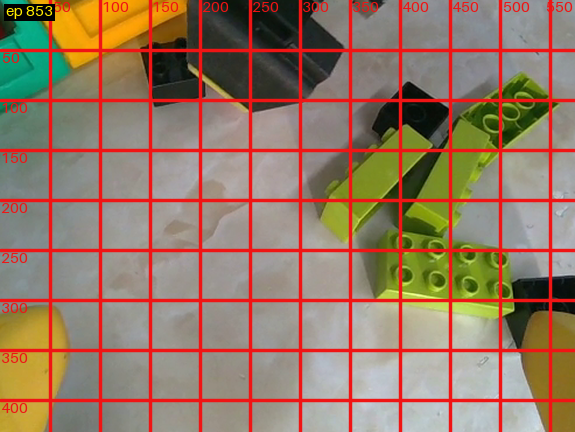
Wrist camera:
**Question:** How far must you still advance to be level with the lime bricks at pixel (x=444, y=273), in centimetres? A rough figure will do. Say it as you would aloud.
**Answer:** Eleven centimetres

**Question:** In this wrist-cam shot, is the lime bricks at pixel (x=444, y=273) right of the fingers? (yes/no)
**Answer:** Yes

